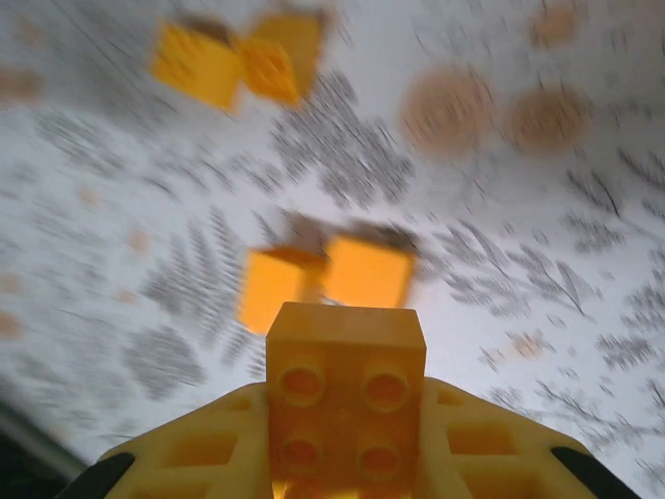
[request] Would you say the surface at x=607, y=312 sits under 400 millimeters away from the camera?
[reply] Yep.
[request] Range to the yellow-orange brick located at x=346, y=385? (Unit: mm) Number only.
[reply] 78
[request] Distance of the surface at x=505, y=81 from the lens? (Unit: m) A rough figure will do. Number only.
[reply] 0.17
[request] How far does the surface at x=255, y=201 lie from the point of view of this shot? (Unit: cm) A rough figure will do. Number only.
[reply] 23
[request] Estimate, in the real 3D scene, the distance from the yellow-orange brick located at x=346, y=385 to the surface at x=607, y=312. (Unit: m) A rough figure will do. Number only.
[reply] 0.14
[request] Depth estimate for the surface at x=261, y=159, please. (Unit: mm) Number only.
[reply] 228
